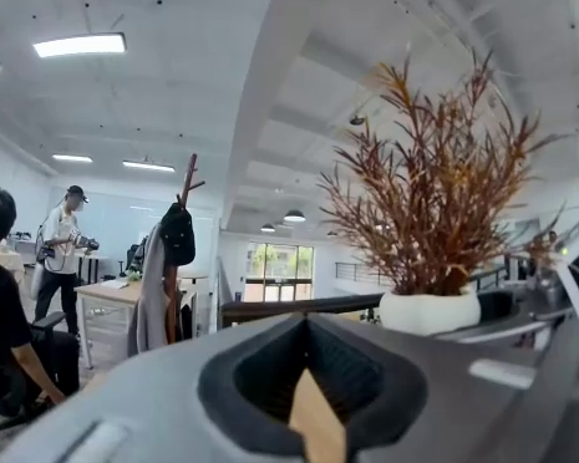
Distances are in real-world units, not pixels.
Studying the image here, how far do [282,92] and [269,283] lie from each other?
5234 millimetres

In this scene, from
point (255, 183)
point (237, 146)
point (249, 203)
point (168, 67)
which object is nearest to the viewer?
point (237, 146)

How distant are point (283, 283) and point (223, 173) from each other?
385.0 cm

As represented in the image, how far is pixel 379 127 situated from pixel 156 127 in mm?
4343

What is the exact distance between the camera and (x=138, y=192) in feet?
12.739

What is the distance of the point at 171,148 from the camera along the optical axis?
365.0 cm

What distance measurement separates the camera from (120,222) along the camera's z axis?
11.900 ft

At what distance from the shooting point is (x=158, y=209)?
13.486ft

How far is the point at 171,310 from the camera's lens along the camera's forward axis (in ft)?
2.570

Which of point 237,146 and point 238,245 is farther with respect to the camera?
point 238,245

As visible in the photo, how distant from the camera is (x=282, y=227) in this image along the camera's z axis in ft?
20.397

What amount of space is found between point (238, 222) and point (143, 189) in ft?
9.356

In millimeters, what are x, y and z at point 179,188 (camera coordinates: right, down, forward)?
(-2736, -1052, 4229)

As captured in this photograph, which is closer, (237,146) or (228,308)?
(228,308)

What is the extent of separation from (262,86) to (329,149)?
10.271ft

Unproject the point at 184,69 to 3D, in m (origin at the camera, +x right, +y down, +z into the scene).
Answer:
(-1.449, -2.202, 1.855)

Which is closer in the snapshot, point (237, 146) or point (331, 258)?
point (237, 146)

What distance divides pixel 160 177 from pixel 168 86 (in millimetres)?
2486

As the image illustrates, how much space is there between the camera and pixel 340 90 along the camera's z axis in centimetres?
224.6

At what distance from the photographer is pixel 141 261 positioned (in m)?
2.505

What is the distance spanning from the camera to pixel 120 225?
11.877 feet

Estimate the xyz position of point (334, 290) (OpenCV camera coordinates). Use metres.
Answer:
(1.520, 2.030, 6.154)

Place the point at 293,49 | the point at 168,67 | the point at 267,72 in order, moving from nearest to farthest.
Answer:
the point at 293,49 < the point at 267,72 < the point at 168,67
